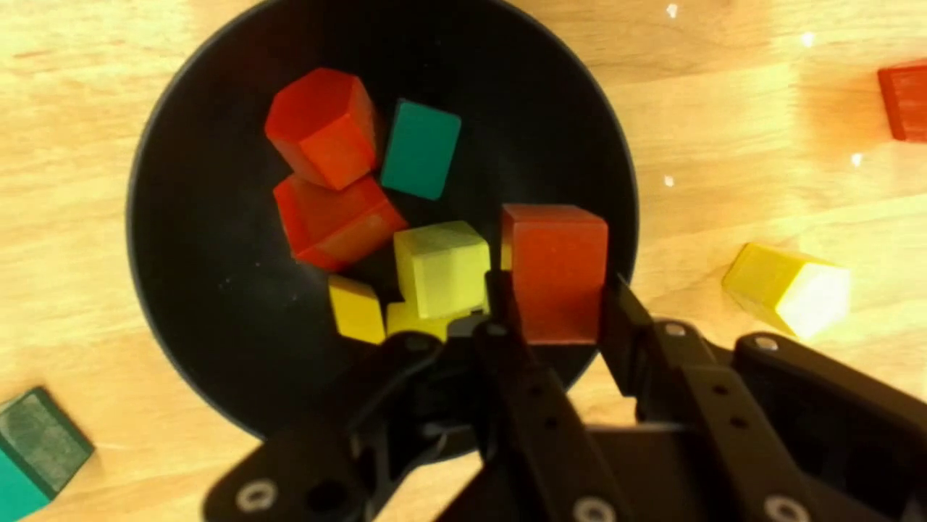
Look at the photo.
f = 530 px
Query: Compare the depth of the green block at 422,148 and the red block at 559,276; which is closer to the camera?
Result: red block
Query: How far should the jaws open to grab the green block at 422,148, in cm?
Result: 2.5
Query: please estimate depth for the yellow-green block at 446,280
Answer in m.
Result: 0.210
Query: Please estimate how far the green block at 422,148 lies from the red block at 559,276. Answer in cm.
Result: 7.8
